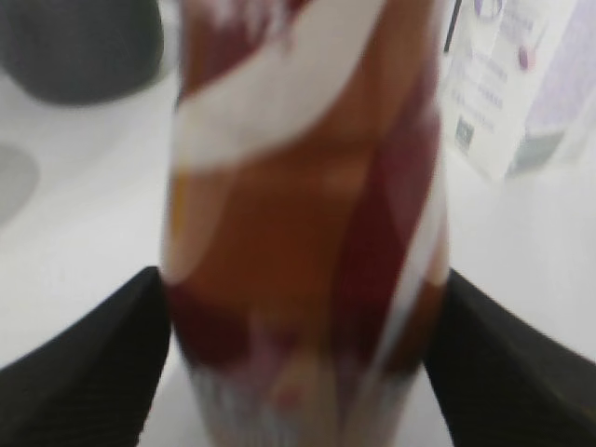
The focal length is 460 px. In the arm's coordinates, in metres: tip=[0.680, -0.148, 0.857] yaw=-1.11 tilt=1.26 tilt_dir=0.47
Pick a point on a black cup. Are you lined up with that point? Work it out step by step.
Black cup: pixel (73, 51)
Going straight down, the gripper lands at: (298, 361)
Offset right in the image: about -0.105 m
Offset up in the image: about 0.147 m
Image right, in the arm's axes = (cos(yaw), sin(yaw)) = (cos(-1.11), sin(-1.11)) = (0.445, -0.896)
Image up, in the arm's axes = (-sin(yaw), cos(yaw)) = (0.896, 0.445)
Move = offset right * image right + offset up * image up = -0.105 * (0.445, -0.896) + 0.147 * (0.896, 0.445) = (0.085, 0.159) m
Target = tip + move = (0.680, -0.148) + (0.085, 0.159) = (0.765, 0.011) m
Distance to move = sqrt(0.085^2 + 0.159^2) = 0.180 m
Lined up (within 0.02 m)? 0.180 >= 0.02, so no
